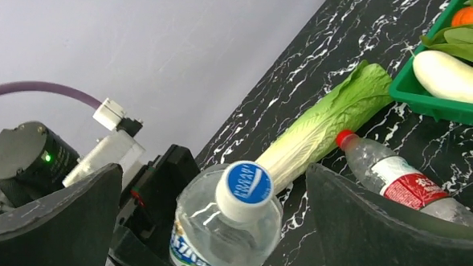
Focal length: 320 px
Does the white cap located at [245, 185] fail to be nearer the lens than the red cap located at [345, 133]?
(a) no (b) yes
(a)

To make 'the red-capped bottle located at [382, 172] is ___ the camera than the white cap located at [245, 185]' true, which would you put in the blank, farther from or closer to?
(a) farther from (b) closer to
(a)

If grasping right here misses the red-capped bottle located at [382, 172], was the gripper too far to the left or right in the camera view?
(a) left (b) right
(a)

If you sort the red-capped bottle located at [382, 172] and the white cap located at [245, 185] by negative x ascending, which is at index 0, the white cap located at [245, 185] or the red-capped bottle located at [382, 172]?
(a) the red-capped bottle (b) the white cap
(a)

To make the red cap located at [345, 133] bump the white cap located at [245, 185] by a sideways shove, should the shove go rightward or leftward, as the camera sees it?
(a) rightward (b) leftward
(b)

